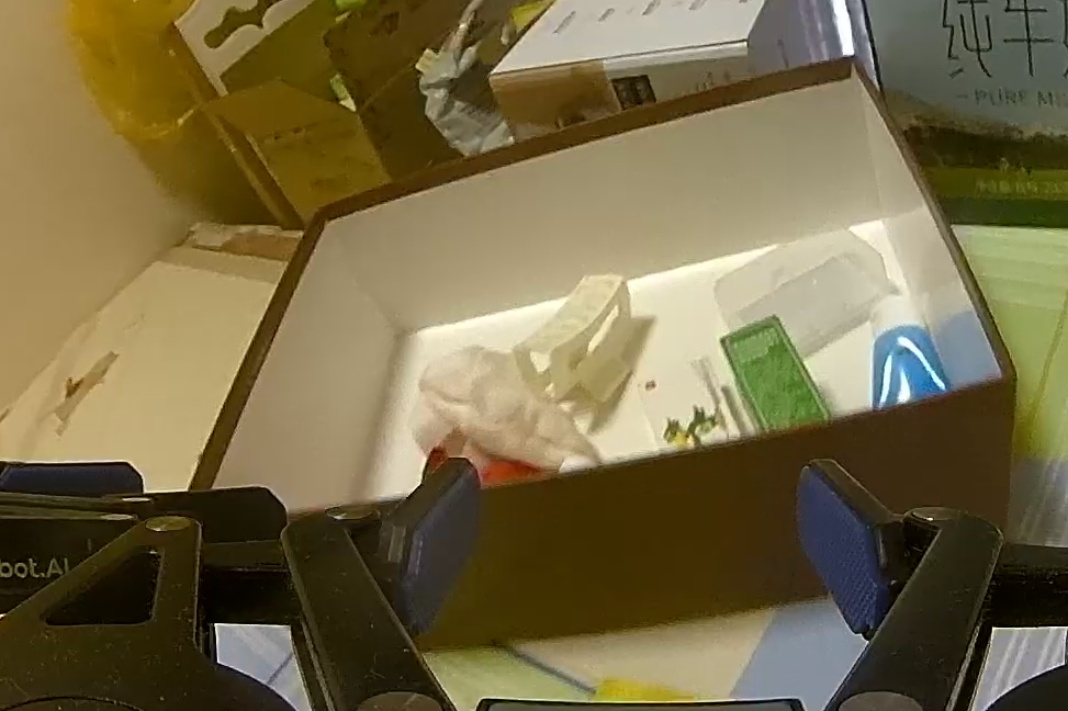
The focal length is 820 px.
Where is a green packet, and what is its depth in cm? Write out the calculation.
Location: (778, 390)
Edges: (742, 395), (804, 363)
Size in the image = √((804 − 742)² + (395 − 363)²) = 70 px
Real size ≈ 3.1 cm
Depth = focal length × real size / size in the image = 820 × 3.1 / 70 = 36.3 cm
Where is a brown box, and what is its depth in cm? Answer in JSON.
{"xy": [662, 196], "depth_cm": 48.7}
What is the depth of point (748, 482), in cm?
27.0
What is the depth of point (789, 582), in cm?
31.5
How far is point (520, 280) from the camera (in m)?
0.53
